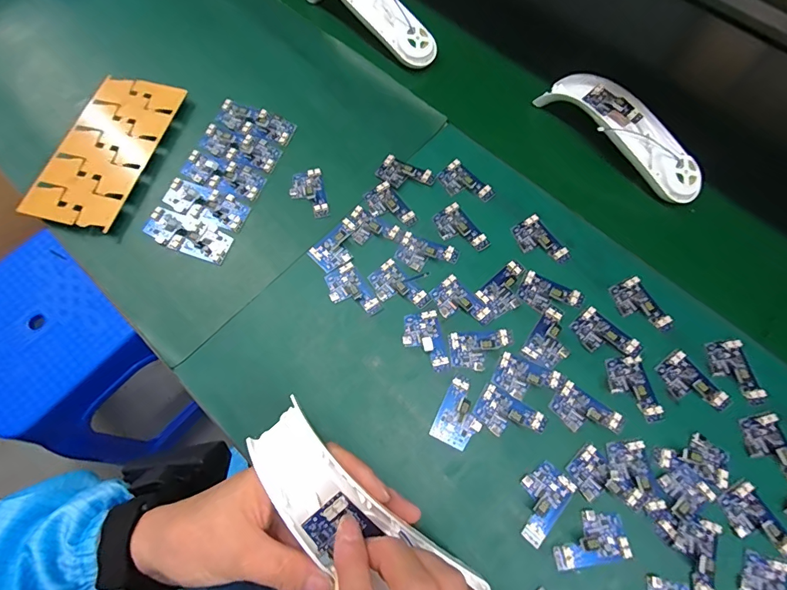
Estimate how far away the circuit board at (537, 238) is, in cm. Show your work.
Endpoints: (524, 219), (562, 262)
Real size ~ 5.8 cm
Size in the image = sqrt((562 - 524)**2 + (262 - 219)**2) = 57 px
Focal length ~ 410 px
Distance from the camera = focal length * real size / size in the image = 410 * 5.8 / 57 = 41.7 cm
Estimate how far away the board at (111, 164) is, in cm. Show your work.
Endpoints: (144, 80), (60, 224)
Real size ~ 17.8 cm
Size in the image = sqrt((144 - 60)**2 + (224 - 80)**2) = 167 px
Distance from the camera = focal length * real size / size in the image = 410 * 17.8 / 167 = 43.7 cm
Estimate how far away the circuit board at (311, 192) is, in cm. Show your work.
Endpoints: (309, 169), (319, 218)
Real size ~ 5.3 cm
Size in the image = sqrt((319 - 309)**2 + (218 - 169)**2) = 50 px
Distance from the camera = focal length * real size / size in the image = 410 * 5.3 / 50 = 43.5 cm
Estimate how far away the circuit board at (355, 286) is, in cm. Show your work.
Endpoints: (337, 267), (372, 314)
Real size ~ 5.6 cm
Size in the image = sqrt((372 - 337)**2 + (314 - 267)**2) = 59 px
Distance from the camera = focal length * real size / size in the image = 410 * 5.6 / 59 = 38.9 cm
